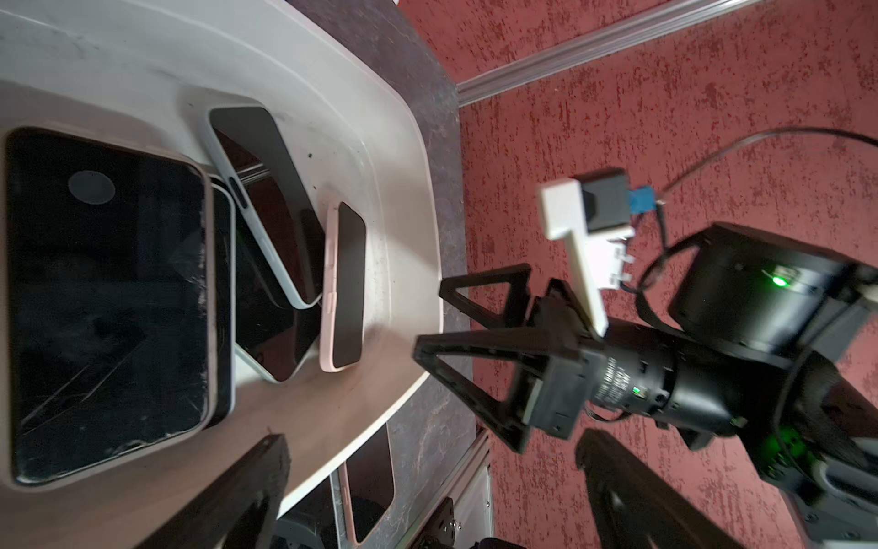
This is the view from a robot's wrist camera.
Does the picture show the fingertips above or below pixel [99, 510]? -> above
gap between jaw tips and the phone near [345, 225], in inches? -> 9.9 inches
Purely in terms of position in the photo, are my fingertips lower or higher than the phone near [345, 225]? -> lower
